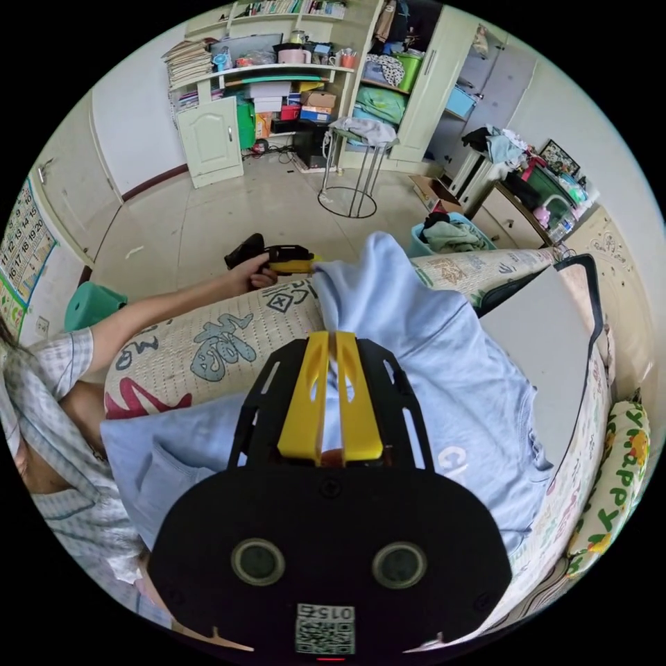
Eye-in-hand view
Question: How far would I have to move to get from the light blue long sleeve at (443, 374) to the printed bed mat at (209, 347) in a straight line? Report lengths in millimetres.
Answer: 305 mm.

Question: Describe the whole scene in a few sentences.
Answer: A fisheye view shows a cluttered bedroom, with a light blue garment spread on a bed that has a patterned cover. A person in checked clothing sits at the left, with an arm stretched out to a black and yellow device. Behind the bed are pale green cabinets, shelves full of belongings and a round metal stool on a tiled floor.

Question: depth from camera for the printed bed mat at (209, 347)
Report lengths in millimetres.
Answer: 216 mm.

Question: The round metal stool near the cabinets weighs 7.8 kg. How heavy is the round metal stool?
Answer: 7.8 kg

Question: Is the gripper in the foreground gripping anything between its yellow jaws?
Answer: No, nothing seems to be between them.

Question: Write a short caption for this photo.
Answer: A black and yellow gripper above a blue garment on a bed in a cluttered room.

